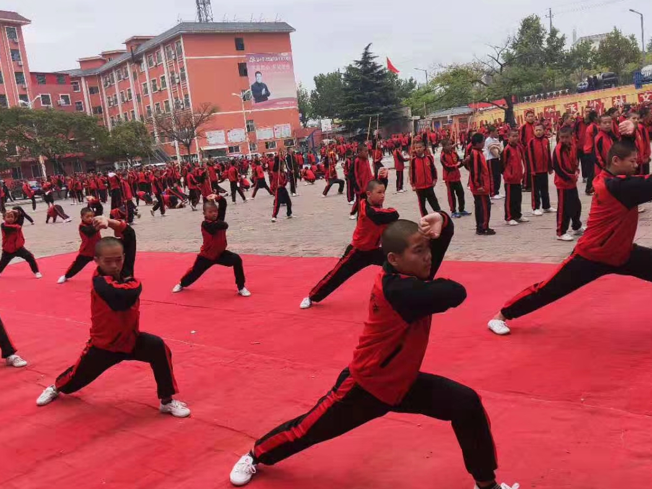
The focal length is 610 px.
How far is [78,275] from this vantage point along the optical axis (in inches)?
391

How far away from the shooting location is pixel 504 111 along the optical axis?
152 ft

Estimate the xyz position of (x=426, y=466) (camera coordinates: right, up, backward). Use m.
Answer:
(0.53, -1.17, -3.24)

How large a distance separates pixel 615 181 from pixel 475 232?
5.79m

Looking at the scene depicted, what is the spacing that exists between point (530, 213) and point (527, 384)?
813 centimetres

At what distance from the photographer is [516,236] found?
31.4ft

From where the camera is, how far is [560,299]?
19.3 feet

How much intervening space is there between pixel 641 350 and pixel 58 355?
16.4 feet

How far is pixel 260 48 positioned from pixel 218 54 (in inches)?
181

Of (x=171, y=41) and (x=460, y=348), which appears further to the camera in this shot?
(x=171, y=41)

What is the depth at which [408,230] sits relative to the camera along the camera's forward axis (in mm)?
2768

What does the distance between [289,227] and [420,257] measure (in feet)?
36.6

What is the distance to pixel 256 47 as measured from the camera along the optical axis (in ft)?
192

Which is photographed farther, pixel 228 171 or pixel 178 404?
pixel 228 171

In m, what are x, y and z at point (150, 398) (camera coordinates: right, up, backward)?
(-1.31, -1.15, -4.52)

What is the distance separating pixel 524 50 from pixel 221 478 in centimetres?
5996

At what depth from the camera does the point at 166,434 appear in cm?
389

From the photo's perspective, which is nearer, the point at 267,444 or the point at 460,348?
the point at 267,444

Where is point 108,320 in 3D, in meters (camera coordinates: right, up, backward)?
(-1.49, -0.52, -4.14)

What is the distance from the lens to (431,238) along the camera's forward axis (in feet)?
9.41

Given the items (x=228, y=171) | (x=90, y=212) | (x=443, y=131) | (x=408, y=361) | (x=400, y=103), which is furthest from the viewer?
(x=400, y=103)

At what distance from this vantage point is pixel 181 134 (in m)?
50.4

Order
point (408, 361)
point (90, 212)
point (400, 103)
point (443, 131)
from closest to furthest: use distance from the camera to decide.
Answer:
point (408, 361), point (90, 212), point (443, 131), point (400, 103)
